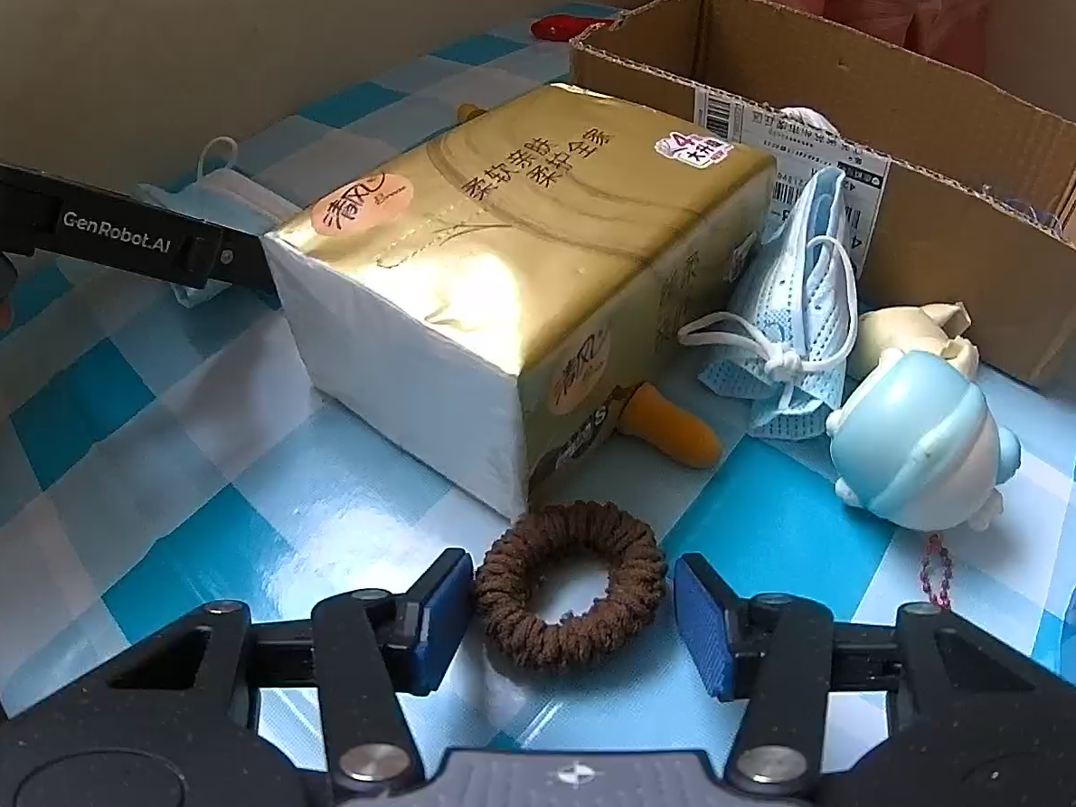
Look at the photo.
1. If a tool must reach the pale blue plush toy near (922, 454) from the side not facing the brown hair scrunchie, is that right or left, from the camera's view?
Right
2. If the pale blue plush toy and the brown hair scrunchie traded places, would the brown hair scrunchie then be on the right or left of the pale blue plush toy in the photo?
Right
